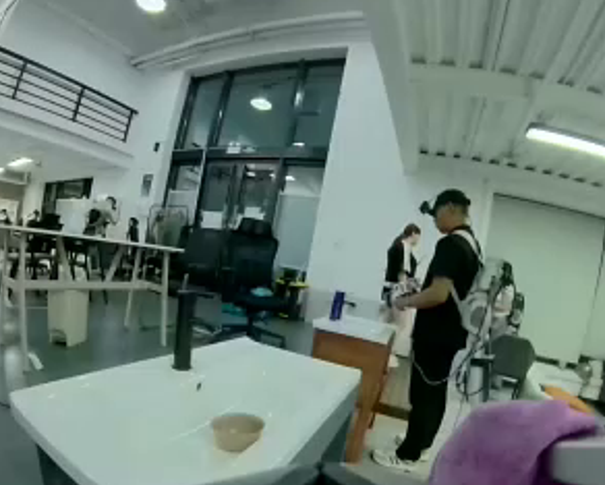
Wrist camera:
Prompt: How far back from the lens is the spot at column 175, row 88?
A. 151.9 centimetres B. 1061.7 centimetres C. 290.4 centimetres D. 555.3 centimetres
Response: D.

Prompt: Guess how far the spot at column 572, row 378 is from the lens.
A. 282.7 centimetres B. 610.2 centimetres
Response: A.

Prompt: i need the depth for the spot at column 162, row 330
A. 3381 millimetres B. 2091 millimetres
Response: B.

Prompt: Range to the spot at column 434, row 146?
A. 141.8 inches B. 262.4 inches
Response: A.

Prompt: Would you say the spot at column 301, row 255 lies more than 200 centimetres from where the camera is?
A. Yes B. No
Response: A.

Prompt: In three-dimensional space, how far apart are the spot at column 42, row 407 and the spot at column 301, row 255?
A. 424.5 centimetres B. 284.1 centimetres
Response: A.

